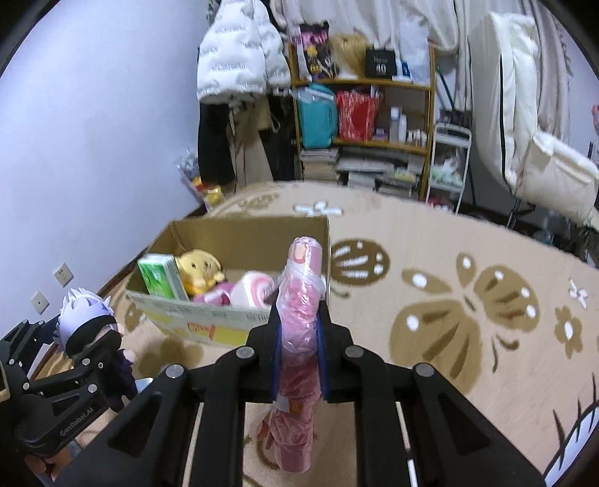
the surface at [103, 286] camera range: 87.4 cm
the surface at [201, 296] depth estimate: 27.3 cm
the surface at [229, 185] or the surface at [307, 184] farther away: the surface at [229, 185]
